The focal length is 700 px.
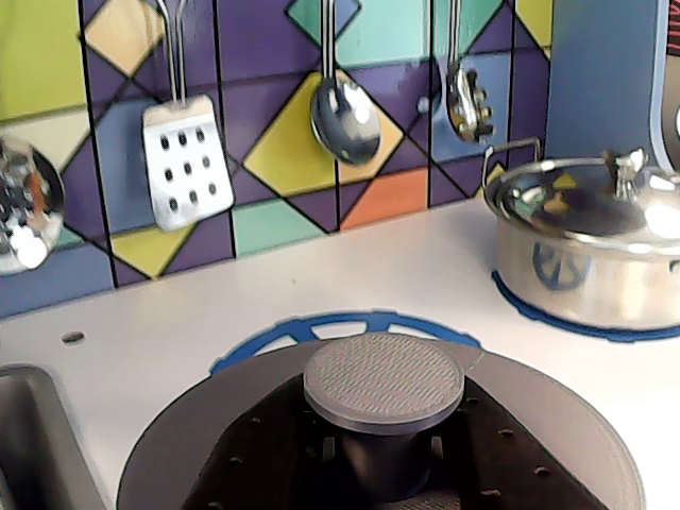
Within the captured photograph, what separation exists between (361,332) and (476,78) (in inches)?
6.07

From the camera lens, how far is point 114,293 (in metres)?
0.28

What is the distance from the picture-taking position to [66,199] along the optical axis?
0.26 meters

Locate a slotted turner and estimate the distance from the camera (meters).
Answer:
(186,158), 0.270 meters

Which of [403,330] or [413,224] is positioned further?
[413,224]

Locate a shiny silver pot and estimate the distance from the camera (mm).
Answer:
[584,250], 225 mm

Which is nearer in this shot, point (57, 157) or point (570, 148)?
point (57, 157)

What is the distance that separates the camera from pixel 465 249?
314mm

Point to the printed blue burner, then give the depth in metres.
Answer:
(351, 319), 0.254 metres

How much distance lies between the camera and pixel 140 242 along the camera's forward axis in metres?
0.28

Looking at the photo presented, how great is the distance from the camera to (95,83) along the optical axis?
9.99 inches

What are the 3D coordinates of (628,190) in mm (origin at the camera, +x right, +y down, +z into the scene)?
(99, -23, 255)

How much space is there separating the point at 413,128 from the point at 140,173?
13.3cm

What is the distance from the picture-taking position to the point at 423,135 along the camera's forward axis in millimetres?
343

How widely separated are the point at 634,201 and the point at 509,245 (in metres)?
0.05

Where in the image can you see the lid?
(211,436)

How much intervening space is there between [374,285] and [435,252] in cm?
4.3

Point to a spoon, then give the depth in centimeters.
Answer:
[346, 112], 28.3 centimeters

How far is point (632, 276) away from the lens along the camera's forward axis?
22.4 centimetres

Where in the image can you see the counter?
(211,308)

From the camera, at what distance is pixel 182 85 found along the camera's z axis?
0.891ft

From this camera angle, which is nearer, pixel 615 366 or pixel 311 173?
pixel 615 366

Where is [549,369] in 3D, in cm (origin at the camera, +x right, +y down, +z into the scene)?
(5.9, 3.7, 21.9)
